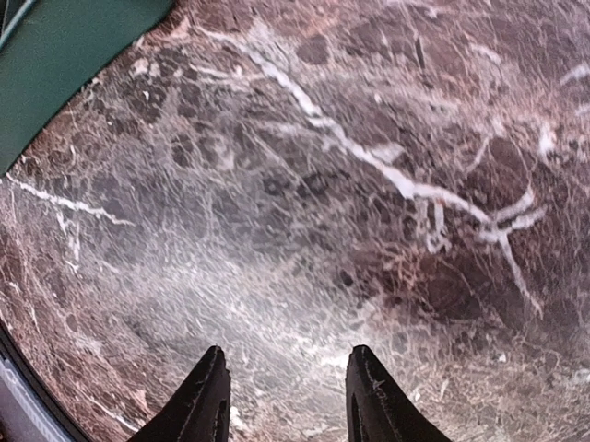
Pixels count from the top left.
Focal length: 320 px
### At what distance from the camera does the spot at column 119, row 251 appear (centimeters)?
around 18.0 centimeters

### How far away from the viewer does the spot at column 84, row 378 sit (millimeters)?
around 211 millimeters

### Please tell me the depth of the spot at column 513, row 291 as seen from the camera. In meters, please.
around 0.111 meters

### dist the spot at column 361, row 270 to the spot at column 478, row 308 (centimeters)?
around 5.7 centimeters

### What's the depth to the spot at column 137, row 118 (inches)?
around 6.7 inches

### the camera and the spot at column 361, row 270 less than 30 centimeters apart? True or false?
true

